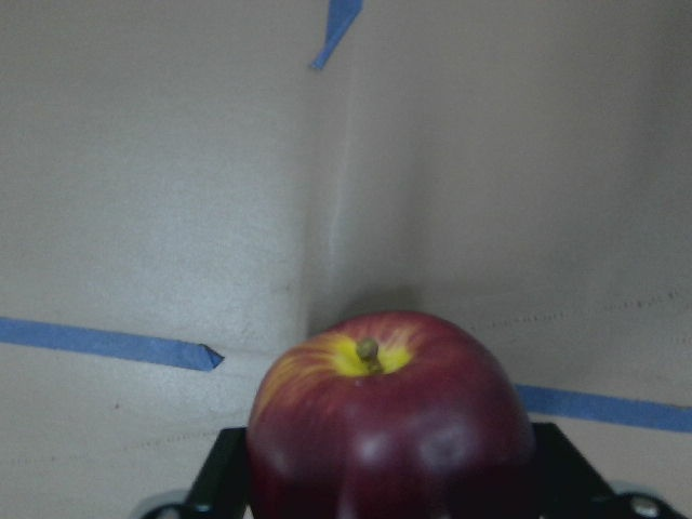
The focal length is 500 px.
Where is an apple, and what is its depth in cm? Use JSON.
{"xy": [387, 416], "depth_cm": 11.7}
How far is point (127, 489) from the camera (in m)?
0.194
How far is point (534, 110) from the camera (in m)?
0.151
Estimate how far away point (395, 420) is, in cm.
11.6
